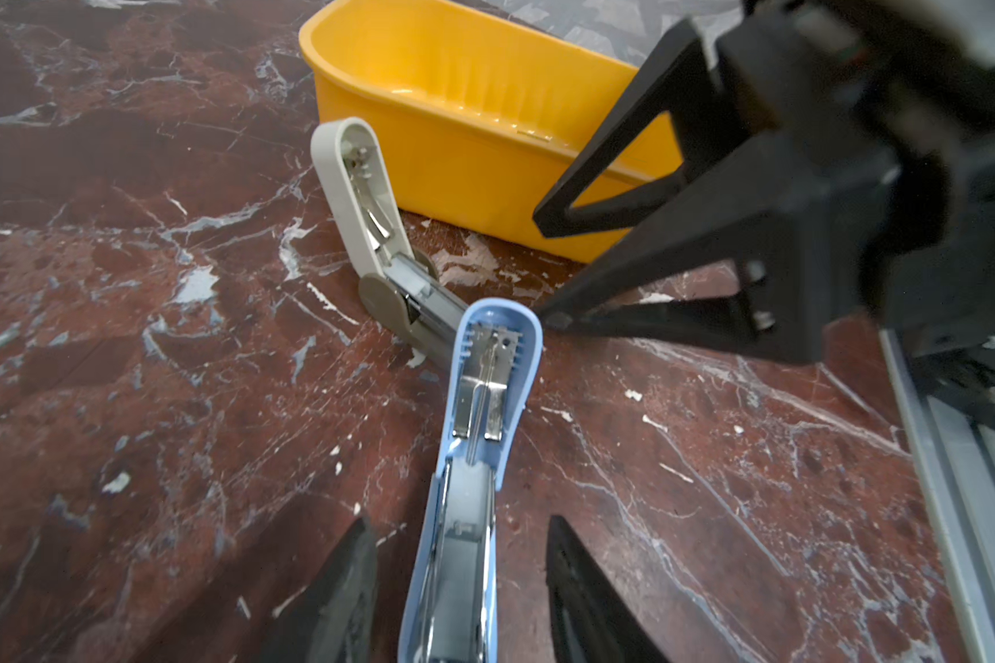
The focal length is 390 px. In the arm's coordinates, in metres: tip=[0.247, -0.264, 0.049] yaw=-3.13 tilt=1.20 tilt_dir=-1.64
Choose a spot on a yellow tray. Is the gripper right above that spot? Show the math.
Yellow tray: at (483, 101)
Where the gripper would land: (439, 565)
Offset right in the image ≈ 0.026 m
Offset up in the image ≈ 0.300 m
Image right, in the arm's axes = (cos(yaw), sin(yaw)) = (cos(-3.13), sin(-3.13)) = (-1.000, -0.012)
Image up, in the arm's axes = (-sin(yaw), cos(yaw)) = (0.012, -1.000)
Move = offset right * image right + offset up * image up = 0.026 * (-1.000, -0.012) + 0.300 * (0.012, -1.000) = (-0.022, -0.300) m
Target = tip + move = (0.247, -0.264) + (-0.022, -0.300) = (0.225, -0.564) m
Length of the move = sqrt((-0.022)^2 + (-0.300)^2) = 0.301 m
Lined up (within 0.02 m)? 0.301 >= 0.02, so no
